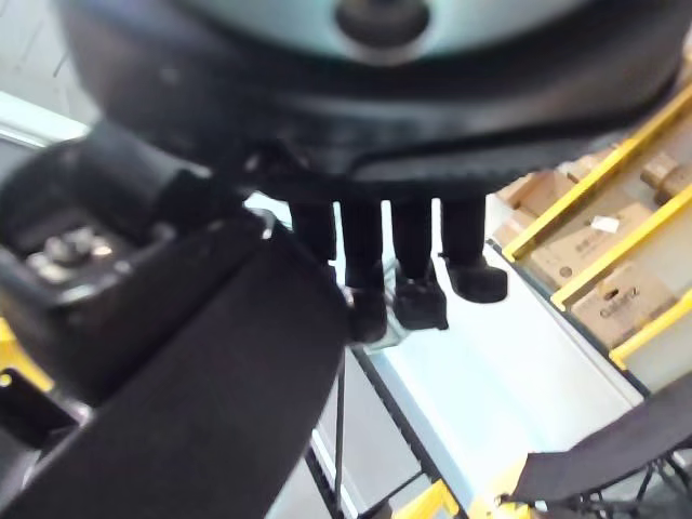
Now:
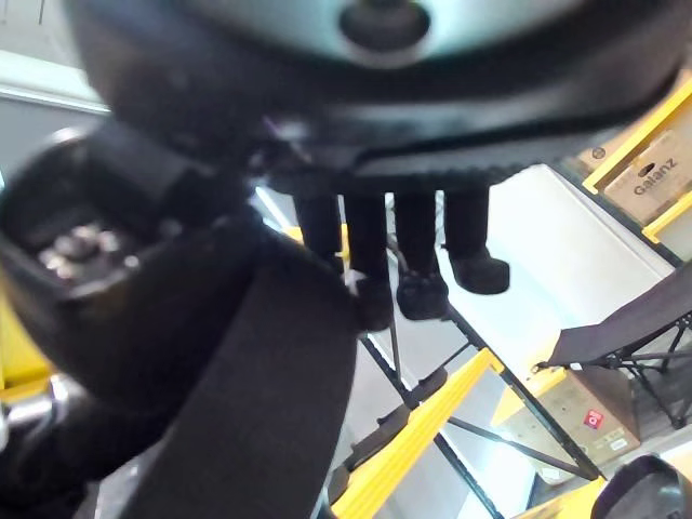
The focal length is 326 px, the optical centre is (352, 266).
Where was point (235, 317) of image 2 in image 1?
moved
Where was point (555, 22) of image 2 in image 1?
on the gripper
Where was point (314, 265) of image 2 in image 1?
moved
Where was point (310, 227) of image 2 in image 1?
moved
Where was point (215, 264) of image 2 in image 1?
on the gripper
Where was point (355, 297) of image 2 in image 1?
moved
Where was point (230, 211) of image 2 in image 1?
on the gripper
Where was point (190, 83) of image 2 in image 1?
on the gripper
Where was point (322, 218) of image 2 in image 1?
moved
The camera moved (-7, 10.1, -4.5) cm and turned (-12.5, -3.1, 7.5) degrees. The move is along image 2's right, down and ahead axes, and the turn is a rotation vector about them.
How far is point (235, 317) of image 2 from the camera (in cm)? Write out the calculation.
In image 1: it moved, so can't triangulate
Depth by eye ≈ 7.5 cm
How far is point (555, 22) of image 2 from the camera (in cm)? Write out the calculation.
In image 1: it moves with the camera, so can't triangulate
Depth by eye ≈ 4.3 cm
